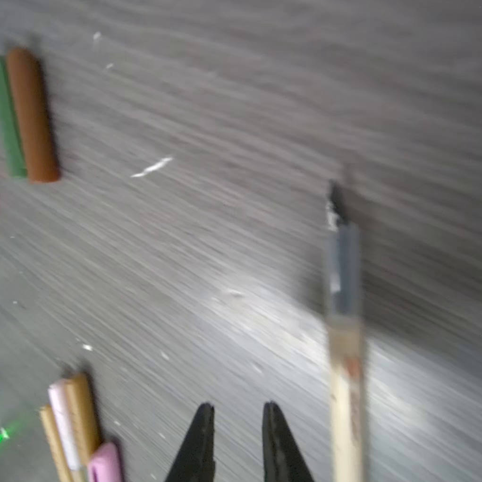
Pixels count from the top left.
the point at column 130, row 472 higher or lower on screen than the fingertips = lower
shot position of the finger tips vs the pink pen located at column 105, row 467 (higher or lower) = higher
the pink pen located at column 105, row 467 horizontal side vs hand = left
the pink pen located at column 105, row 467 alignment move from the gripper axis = 85 millimetres left and 113 millimetres down
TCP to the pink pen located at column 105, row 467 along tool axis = 49 millimetres
